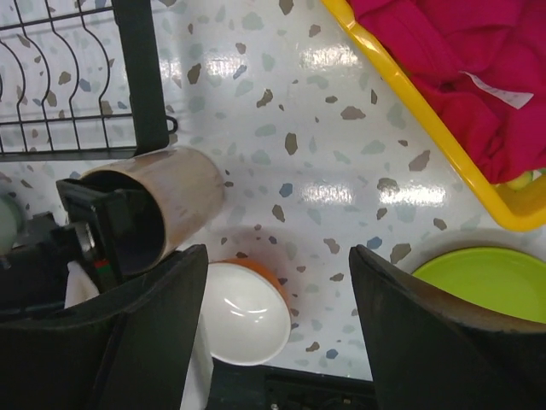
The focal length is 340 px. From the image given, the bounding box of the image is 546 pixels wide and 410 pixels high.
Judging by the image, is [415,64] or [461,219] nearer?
[415,64]

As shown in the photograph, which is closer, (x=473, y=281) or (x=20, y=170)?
(x=473, y=281)

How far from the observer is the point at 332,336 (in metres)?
0.373

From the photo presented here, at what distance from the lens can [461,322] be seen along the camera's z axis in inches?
2.45

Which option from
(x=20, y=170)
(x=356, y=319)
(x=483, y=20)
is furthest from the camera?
(x=20, y=170)

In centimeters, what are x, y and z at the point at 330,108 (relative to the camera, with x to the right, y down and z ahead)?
(4.5, -9.0, 29.8)

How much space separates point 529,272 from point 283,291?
0.219m

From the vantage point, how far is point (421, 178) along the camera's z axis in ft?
0.978

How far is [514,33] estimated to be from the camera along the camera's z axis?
199mm

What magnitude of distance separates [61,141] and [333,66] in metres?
0.314

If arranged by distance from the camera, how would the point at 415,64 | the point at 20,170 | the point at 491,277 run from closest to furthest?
the point at 415,64
the point at 491,277
the point at 20,170

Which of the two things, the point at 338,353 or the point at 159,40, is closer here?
the point at 159,40

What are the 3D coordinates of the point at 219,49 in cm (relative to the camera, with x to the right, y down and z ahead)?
(-5.5, -14.7, 30.5)

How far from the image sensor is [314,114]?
0.994ft

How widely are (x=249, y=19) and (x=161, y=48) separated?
0.092m

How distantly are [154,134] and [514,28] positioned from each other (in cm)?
27.6

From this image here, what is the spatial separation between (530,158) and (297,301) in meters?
0.249

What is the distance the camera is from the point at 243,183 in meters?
0.342

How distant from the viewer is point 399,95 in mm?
225

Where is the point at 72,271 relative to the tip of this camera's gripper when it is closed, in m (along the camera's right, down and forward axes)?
(-0.106, 0.014, 0.023)

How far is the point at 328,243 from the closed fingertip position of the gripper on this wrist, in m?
0.197

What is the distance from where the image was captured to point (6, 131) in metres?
0.396

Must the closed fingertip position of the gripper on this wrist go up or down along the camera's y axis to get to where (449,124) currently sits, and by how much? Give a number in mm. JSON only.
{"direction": "up", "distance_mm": 80}

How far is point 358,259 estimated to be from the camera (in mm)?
131

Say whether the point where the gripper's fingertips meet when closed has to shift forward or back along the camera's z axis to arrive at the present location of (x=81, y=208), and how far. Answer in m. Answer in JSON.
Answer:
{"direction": "forward", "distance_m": 0.042}

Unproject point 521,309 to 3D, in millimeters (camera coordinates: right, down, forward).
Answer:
(219, 90, 301)

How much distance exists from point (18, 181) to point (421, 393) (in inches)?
19.81
